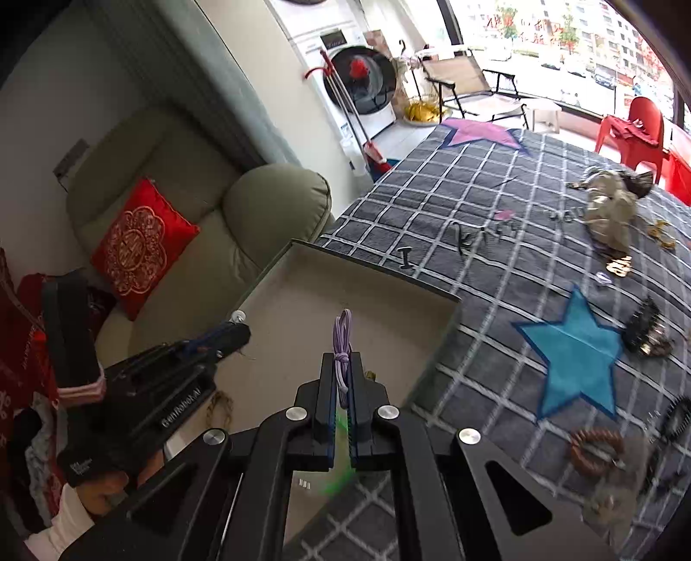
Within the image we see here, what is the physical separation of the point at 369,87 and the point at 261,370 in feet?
5.844

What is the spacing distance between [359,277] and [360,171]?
1212 mm

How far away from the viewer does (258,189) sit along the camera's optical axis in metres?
0.617

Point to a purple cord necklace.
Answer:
(343,335)

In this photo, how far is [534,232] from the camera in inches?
9.02

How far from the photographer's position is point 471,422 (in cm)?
16.7

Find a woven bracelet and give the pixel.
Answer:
[220,404]

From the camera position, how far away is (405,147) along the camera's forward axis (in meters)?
1.436

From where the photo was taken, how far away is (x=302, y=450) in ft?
0.214

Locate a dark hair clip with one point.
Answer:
(646, 330)

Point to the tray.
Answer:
[346, 289]

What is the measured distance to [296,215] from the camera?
0.535 meters

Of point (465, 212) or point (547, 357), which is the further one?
point (465, 212)

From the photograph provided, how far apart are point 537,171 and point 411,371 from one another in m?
0.339

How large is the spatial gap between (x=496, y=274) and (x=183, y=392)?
0.269m

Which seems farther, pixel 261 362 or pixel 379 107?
pixel 379 107

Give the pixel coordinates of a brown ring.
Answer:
(596,445)

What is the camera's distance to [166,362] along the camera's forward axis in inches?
7.08

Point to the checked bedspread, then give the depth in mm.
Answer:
(497, 194), 275 mm

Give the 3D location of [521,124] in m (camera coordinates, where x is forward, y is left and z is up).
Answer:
(0.983, -1.018, 0.951)

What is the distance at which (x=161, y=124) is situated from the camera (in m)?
0.723

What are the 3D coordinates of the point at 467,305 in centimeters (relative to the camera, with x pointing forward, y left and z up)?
(22.0, -11.7, -1.0)

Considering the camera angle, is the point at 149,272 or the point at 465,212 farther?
the point at 149,272
